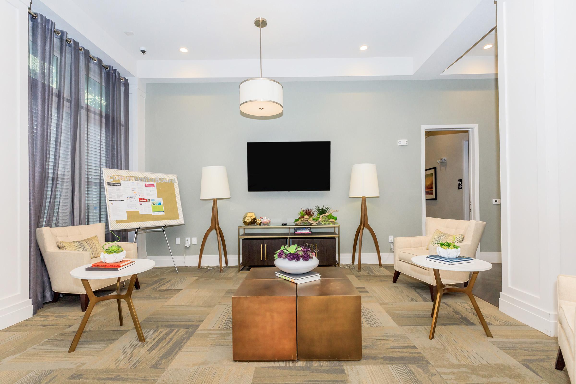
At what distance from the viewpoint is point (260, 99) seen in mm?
2701

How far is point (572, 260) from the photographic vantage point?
216 centimetres

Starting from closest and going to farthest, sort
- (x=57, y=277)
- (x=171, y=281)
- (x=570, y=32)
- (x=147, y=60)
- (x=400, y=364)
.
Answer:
(x=400, y=364), (x=570, y=32), (x=57, y=277), (x=171, y=281), (x=147, y=60)

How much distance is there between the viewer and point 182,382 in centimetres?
166

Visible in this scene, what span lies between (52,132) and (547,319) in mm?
4740

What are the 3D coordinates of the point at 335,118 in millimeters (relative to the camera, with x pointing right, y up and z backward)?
(772, 1196, -4715)

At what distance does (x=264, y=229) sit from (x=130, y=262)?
260 centimetres

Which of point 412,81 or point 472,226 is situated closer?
point 472,226

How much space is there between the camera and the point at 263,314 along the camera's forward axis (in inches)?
72.0

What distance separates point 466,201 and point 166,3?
17.3ft

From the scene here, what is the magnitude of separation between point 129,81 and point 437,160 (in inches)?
243

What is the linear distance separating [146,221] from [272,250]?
178cm

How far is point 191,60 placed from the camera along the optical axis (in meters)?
4.48

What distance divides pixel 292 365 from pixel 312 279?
0.57 meters

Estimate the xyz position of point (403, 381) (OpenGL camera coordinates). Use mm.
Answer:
(658, -1077, -1653)

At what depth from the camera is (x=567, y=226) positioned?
7.09 ft

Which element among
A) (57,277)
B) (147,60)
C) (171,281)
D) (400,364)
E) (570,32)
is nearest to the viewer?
(400,364)

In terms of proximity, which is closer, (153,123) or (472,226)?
(472,226)

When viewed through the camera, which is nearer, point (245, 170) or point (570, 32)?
point (570, 32)

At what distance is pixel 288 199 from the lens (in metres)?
4.70

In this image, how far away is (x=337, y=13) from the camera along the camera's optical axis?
335cm

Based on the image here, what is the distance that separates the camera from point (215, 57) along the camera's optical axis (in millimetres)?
4383

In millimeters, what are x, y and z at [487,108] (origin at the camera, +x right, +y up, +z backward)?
(3203, 1340, -4676)
